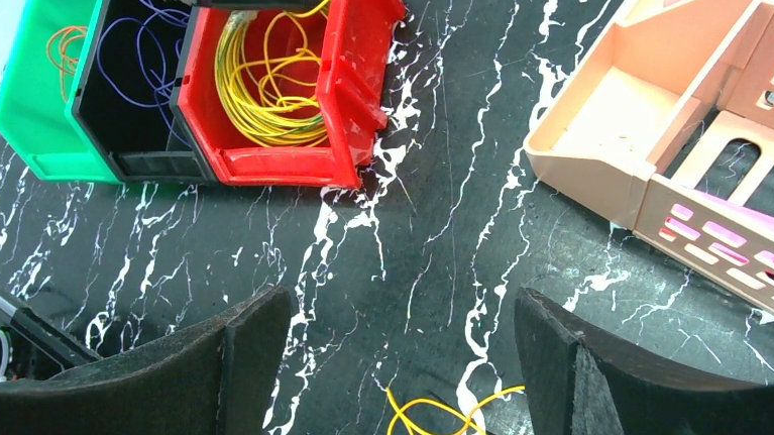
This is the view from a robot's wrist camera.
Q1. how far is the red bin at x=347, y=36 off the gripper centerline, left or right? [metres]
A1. 0.034 m left

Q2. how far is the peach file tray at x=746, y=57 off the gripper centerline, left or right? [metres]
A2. 0.152 m right

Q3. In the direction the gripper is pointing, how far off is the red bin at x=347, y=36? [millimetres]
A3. 182 mm

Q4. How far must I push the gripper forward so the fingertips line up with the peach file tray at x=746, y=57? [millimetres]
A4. 101 mm

